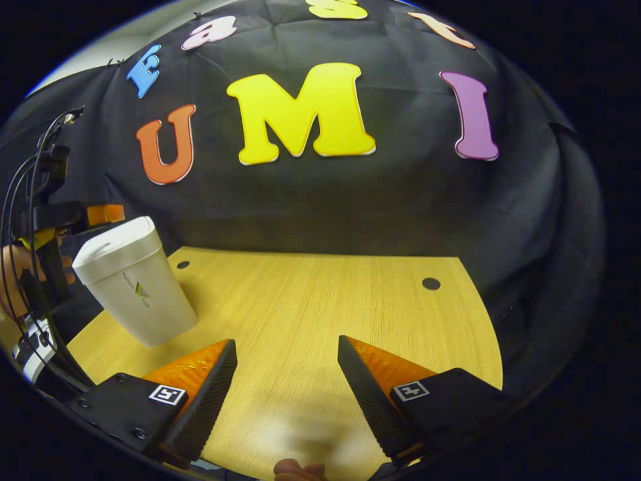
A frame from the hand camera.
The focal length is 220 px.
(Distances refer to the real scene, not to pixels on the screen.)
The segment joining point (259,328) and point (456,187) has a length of 63 cm.
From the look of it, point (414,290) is 51 cm from the camera.
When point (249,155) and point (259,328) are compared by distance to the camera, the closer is point (259,328).
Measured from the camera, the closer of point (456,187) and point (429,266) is point (456,187).
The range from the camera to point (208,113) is 46 cm.
